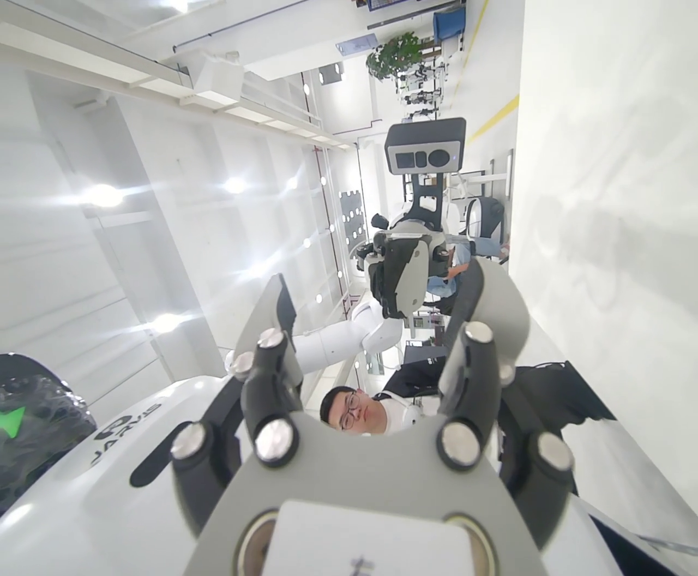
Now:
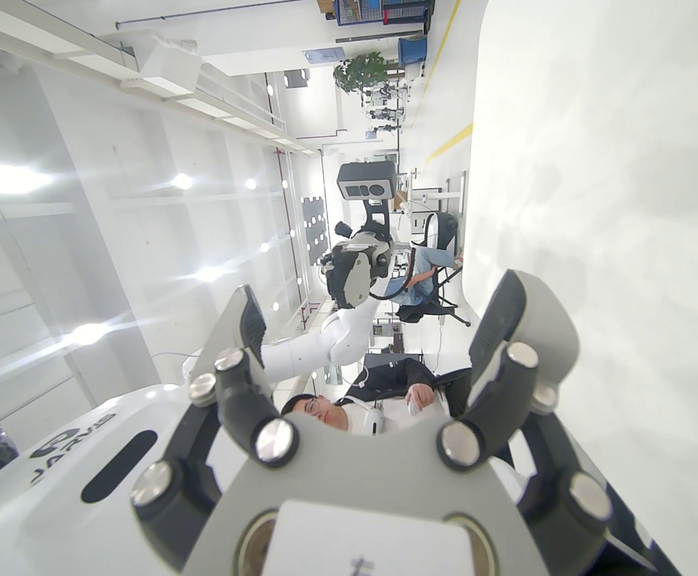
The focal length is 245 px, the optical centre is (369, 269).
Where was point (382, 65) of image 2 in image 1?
[417, 45]
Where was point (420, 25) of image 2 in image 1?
out of view
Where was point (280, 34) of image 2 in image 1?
[313, 31]
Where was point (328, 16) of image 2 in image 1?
[359, 3]
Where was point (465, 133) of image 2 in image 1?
[511, 107]
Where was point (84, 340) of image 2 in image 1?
[164, 328]
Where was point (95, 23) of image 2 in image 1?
[157, 50]
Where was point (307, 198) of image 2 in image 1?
[345, 192]
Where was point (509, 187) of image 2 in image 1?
[566, 159]
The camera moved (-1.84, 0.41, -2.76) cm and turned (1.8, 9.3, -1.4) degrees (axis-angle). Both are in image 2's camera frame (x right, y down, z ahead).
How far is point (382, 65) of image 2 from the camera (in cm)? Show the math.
Same point in image 1: (417, 45)
Lens distortion: small
Corrected for the turn = (417, 45) rotated by (-1.8, -9.3, 1.4) degrees = (381, 64)
Shift in x = 381 - 382 = -1 px, too small to triangulate
Depth ~ 439.1 cm
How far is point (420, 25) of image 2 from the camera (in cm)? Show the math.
Same point in image 1: out of view, so can't triangulate
Depth ~ 376.5 cm
